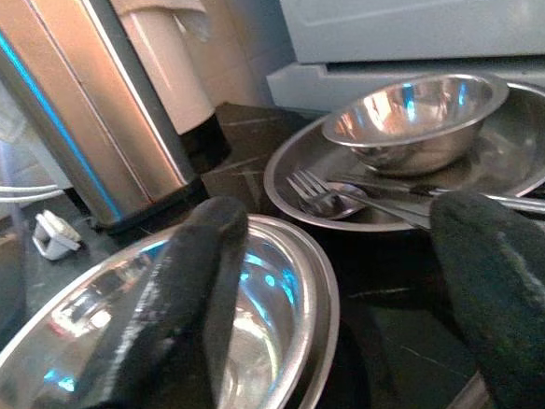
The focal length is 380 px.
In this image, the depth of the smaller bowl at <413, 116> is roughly 27.7 cm.
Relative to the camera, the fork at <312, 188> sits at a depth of 26.9 cm.
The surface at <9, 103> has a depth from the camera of 35.3 cm.
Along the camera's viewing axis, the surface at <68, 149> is 31.3 cm out.
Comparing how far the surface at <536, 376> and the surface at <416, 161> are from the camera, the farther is the surface at <416, 161>.
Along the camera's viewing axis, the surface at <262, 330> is 16.5 cm out.
